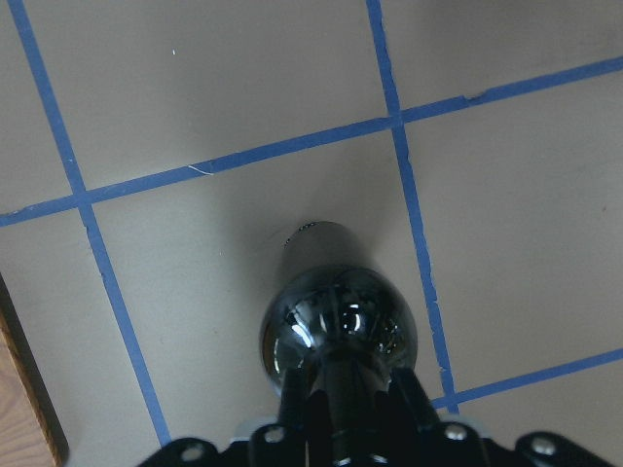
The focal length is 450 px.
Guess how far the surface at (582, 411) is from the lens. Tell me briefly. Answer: 0.395 m.
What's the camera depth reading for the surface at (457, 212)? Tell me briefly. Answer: About 0.355 m from the camera.
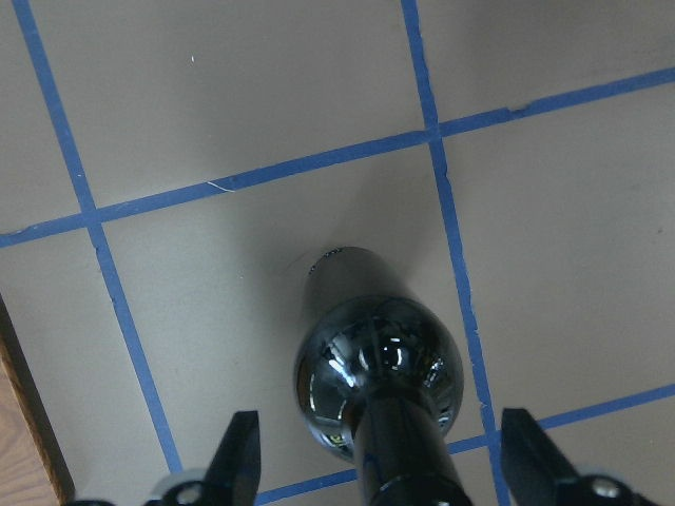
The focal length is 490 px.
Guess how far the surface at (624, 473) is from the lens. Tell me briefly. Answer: 0.399 m.
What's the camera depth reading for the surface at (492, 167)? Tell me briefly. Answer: About 0.345 m from the camera.
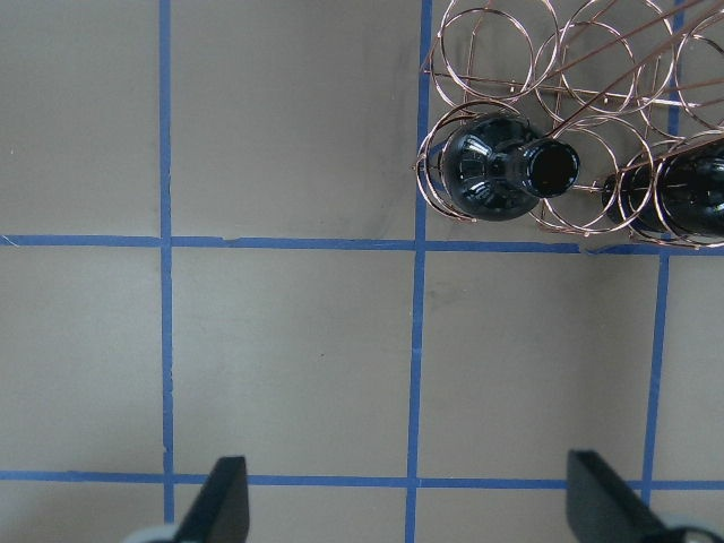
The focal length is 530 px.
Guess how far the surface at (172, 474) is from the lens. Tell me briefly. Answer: 0.529 m.
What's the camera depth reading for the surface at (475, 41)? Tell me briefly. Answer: About 0.488 m from the camera.
